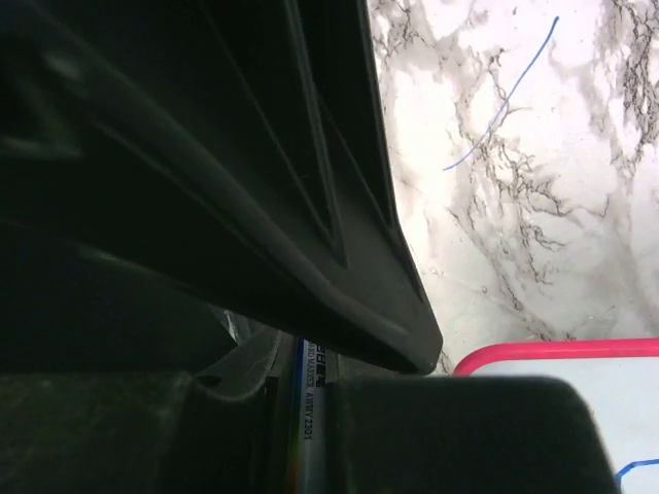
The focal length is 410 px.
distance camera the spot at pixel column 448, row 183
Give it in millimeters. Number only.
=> 348
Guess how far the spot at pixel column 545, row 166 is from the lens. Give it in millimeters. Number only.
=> 324
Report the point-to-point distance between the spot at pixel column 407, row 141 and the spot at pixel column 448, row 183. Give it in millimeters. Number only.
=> 53
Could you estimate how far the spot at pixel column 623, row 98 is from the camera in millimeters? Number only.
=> 308
